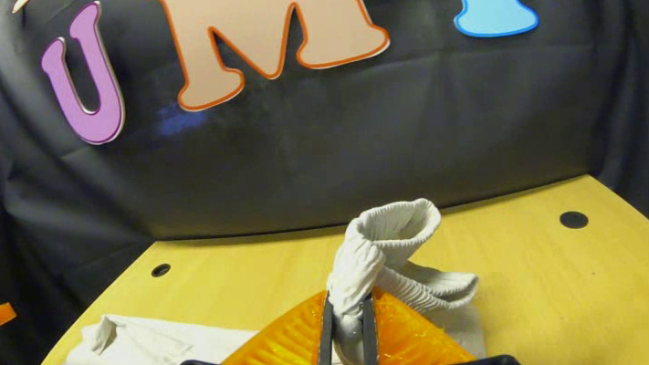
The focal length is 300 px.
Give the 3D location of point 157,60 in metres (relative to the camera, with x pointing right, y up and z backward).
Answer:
(-0.355, 0.281, -0.488)

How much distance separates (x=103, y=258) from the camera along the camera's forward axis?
0.79m

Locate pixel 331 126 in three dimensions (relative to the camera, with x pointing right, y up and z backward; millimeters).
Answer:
(14, 123, -556)

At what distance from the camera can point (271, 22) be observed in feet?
1.49

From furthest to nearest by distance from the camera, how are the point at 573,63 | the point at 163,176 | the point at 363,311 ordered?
the point at 163,176
the point at 573,63
the point at 363,311

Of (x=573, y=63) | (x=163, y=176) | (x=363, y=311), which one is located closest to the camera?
(x=363, y=311)

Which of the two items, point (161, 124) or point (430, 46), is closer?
point (430, 46)

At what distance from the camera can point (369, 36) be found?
464 mm

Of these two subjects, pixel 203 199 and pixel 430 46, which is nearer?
pixel 430 46

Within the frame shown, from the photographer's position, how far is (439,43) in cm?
46.2

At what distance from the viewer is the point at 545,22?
1.253 ft

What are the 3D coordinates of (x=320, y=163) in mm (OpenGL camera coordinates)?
(-8, 43, -594)

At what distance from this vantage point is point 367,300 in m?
0.12

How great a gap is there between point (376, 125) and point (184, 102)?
398mm

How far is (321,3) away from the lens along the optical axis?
0.43 meters

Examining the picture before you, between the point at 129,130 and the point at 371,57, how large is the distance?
57.3 cm

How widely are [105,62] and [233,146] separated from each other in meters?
0.40

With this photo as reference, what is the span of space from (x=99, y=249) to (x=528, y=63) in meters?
1.37

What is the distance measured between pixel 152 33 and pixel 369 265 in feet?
2.09

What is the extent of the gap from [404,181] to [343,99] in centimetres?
23.0

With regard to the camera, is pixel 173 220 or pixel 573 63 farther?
pixel 173 220

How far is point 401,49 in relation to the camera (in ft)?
1.56

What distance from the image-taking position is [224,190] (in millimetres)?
644
